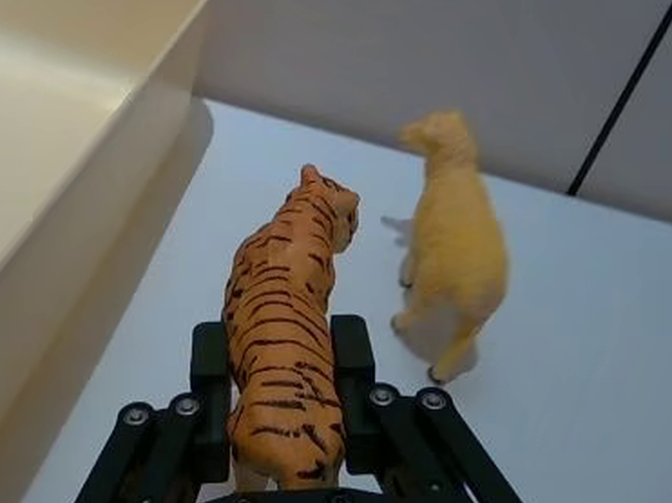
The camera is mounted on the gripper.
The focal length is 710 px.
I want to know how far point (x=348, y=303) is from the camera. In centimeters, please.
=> 29.3 cm from the camera.
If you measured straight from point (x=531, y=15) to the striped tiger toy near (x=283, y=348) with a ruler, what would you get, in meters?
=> I'd say 0.251 m.
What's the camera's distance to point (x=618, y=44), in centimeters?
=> I'd say 34.6 cm.
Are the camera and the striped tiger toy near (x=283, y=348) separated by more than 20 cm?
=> No
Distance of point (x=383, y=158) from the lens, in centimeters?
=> Its depth is about 36.6 cm.
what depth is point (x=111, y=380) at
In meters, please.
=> It's roughly 0.240 m from the lens.
